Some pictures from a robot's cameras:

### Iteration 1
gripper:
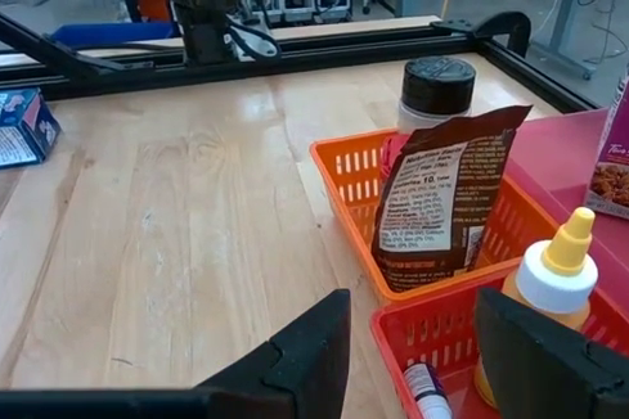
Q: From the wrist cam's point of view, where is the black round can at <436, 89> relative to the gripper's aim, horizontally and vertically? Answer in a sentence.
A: Relative to where the gripper currently aims, the black round can at <436, 89> lies 1.1 inches to the right and 1.9 inches up.
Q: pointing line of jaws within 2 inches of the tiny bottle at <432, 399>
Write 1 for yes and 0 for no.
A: 0
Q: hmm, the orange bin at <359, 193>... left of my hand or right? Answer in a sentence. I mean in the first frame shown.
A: To center on the orange bin at <359, 193>, the arm must translate left.
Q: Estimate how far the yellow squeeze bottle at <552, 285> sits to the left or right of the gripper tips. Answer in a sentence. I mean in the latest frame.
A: To line the gripper up with the yellow squeeze bottle at <552, 285>, it needs to move 2.2 inches to the right.

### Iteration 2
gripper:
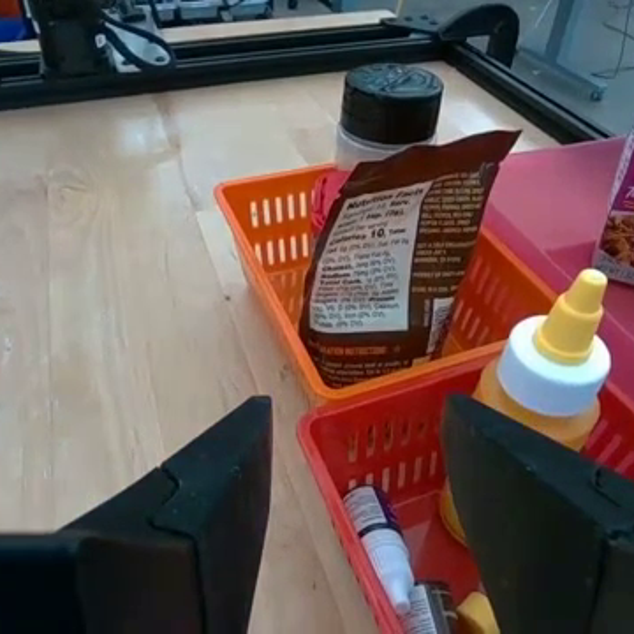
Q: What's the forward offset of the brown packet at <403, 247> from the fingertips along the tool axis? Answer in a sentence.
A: In the gripper's forward direction, the gap from the tips to the brown packet at <403, 247> measures 4.4 inches.
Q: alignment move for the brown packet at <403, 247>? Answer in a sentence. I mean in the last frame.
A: The horizontal and vertical correction to target the brown packet at <403, 247> is 1.1 inches to the right and 0.3 inches up.

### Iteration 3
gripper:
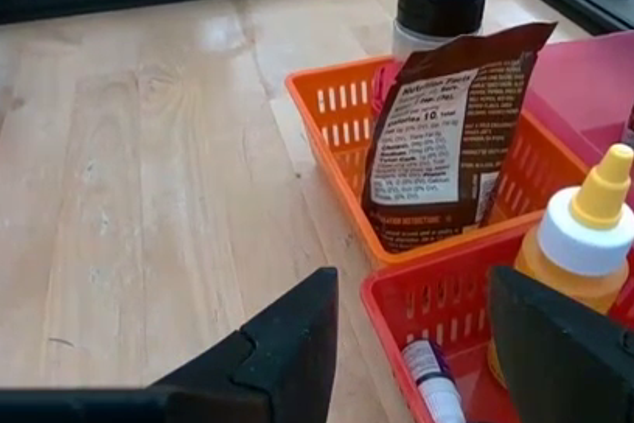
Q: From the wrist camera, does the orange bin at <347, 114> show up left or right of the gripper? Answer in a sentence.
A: Relative to my fingers, the orange bin at <347, 114> is on my left.
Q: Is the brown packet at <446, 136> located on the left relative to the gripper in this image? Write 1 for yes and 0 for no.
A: 0
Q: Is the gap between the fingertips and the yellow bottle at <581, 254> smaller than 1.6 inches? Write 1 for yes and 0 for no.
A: 0
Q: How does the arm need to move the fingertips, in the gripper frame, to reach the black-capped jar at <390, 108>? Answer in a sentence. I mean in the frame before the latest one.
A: For the tool tip to get to the black-capped jar at <390, 108>, move it 1.1 inches to the right, 2.2 inches up and 6.4 inches forward.
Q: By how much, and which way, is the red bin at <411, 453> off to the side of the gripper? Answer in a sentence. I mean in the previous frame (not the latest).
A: The left/right gap between the gripper fingers and the red bin at <411, 453> measures 1.3 inches to the right.
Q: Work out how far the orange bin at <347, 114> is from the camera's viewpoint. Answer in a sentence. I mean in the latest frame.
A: The orange bin at <347, 114> is at a depth of 12.5 inches.
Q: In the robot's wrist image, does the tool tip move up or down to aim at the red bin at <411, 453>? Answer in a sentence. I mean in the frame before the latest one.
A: For the jaws to point directly at the red bin at <411, 453>, the camera frame direction is down.
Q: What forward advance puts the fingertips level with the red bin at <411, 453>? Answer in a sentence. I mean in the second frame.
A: The axial distance from the jaws to the red bin at <411, 453> is 3.5 inches.
